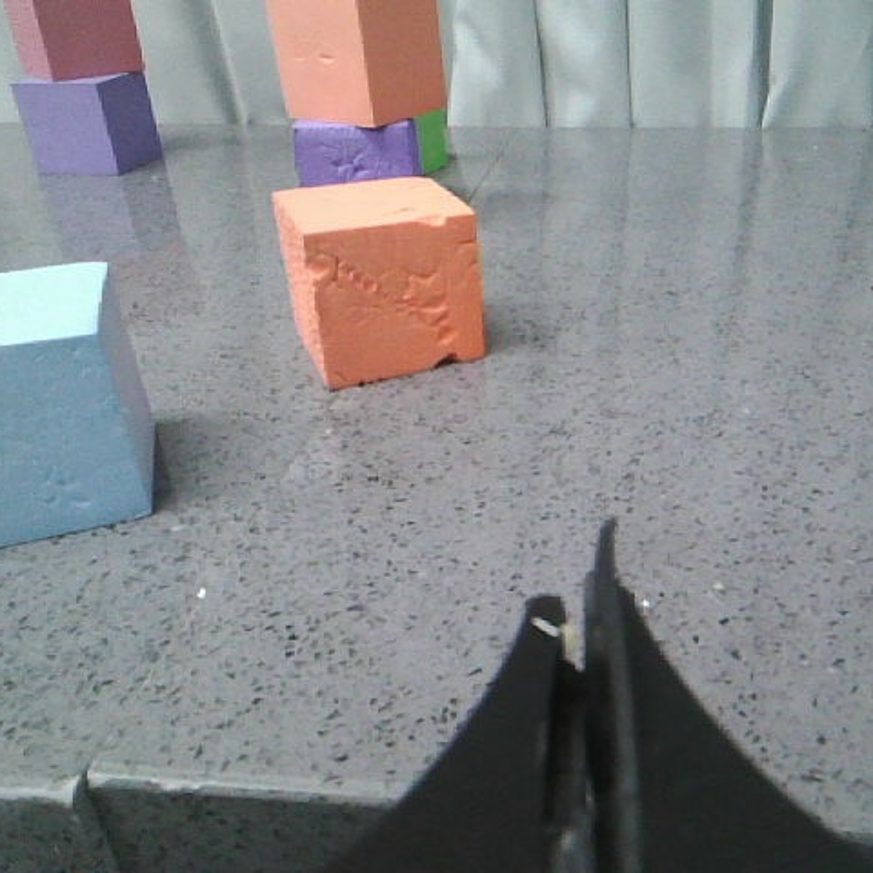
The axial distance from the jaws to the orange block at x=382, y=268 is 0.220 m.
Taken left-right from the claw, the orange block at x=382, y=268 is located 0.070 m to the left.
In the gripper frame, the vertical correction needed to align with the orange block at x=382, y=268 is 0.008 m up.
